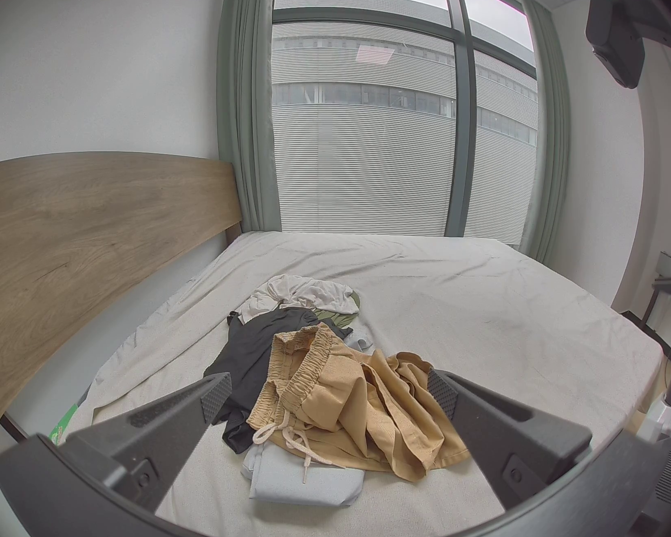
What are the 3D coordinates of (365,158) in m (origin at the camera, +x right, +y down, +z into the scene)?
(0.212, -0.757, 1.361)

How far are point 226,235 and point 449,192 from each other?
5.459 feet

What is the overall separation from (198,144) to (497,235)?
2235 millimetres

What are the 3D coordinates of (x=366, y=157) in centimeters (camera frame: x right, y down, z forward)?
(21.8, -76.6, 136.0)

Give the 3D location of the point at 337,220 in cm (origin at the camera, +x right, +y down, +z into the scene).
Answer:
(1.8, -34.5, 149.4)

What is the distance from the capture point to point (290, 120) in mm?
1220

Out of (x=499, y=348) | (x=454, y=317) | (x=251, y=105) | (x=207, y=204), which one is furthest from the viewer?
(x=251, y=105)

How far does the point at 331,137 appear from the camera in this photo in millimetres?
1289

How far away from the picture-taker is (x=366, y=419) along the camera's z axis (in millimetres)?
249

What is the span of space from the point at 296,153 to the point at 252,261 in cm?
86.3

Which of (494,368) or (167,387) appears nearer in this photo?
(167,387)

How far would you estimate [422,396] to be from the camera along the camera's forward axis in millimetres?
293

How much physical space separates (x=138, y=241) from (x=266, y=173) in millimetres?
903

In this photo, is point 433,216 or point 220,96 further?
point 433,216

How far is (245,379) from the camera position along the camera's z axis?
0.32 meters

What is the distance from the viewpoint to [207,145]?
978 millimetres

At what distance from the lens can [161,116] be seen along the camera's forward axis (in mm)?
563

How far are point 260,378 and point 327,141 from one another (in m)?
1.43

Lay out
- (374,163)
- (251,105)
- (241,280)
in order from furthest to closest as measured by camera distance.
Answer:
(374,163)
(251,105)
(241,280)

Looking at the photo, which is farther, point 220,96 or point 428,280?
point 220,96

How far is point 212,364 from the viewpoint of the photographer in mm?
339

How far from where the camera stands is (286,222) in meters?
1.46

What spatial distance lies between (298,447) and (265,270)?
678 mm
